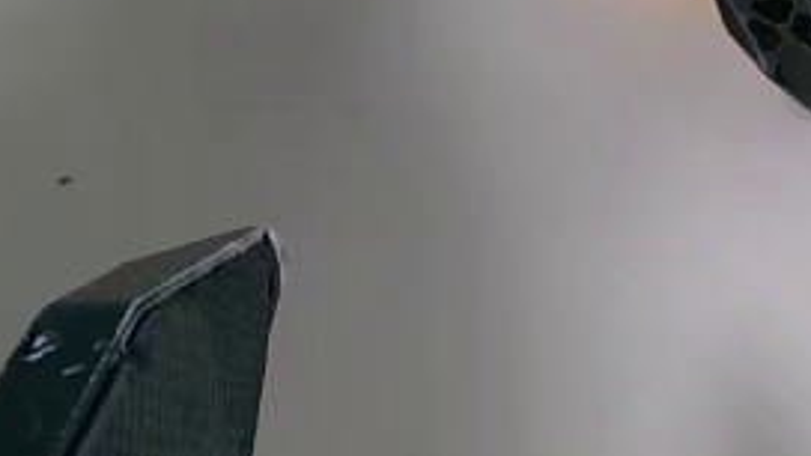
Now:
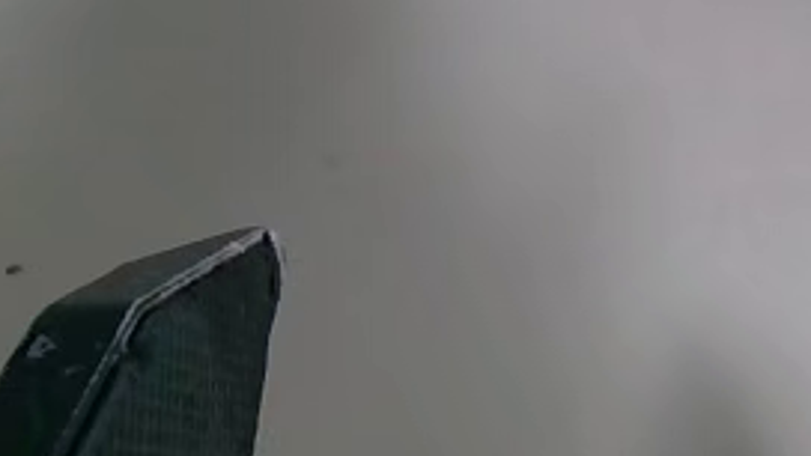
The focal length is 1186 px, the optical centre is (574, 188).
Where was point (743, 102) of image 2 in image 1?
[721, 97]
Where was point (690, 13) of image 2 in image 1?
[682, 10]
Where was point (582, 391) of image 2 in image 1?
[554, 336]
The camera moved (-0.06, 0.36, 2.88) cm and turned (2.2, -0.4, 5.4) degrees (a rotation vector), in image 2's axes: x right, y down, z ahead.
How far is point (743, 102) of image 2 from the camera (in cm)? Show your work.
Same point in image 1: (721, 97)
Lens distortion: small
Without the rotation = (721, 97) rotated by (-2.2, 0.4, -5.4) degrees = (722, 129)
Parallax in y = 129 − 102 = 27 px
Pixels from centre = 129 − 188 = -59 px
Depth = (focal length × move down − pixels from centre × move ahead) ÷ parallax = (1186 × 0.36 − (-59) × 2.88) ÷ 27 = (426.96 − (-169.92)) ÷ 27 = 596.88 ÷ 27 = 22.1 cm
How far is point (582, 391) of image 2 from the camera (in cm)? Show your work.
Same point in image 1: (554, 336)
Lens distortion: small
Without the rotation = (554, 336) rotated by (-2.2, 0.4, -5.4) degrees = (578, 383)
Parallax in y = 383 − 391 = -8 px, too small to triangulate
Estimated depth ≈ 18.1 cm
